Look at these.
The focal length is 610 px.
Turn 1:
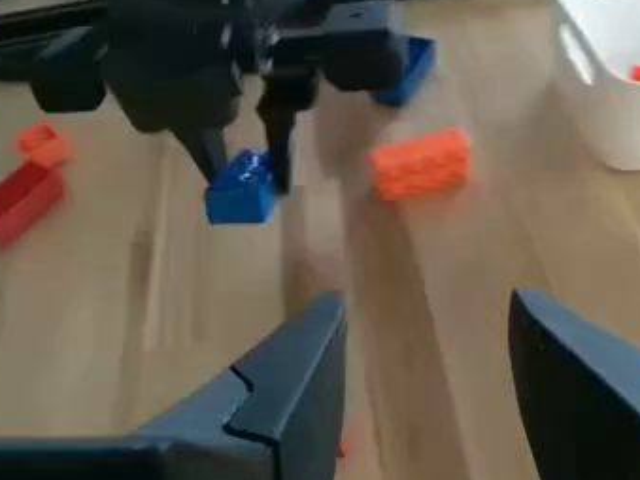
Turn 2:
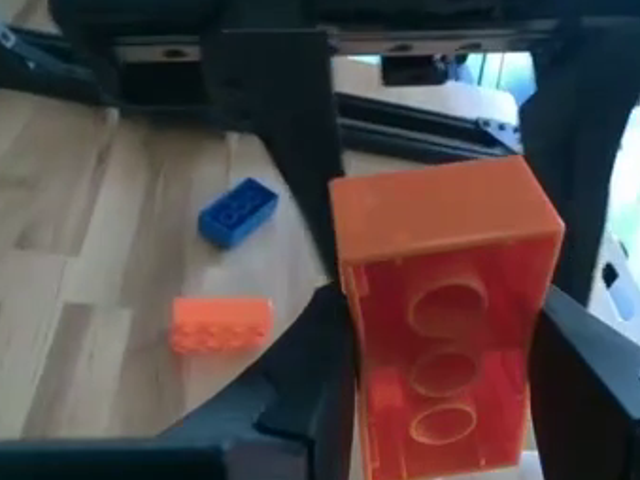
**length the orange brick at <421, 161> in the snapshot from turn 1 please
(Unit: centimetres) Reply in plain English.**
It measures roughly 6.7 centimetres.

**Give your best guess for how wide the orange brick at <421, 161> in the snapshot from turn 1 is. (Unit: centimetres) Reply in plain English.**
The orange brick at <421, 161> in the snapshot from turn 1: about 3.5 centimetres.

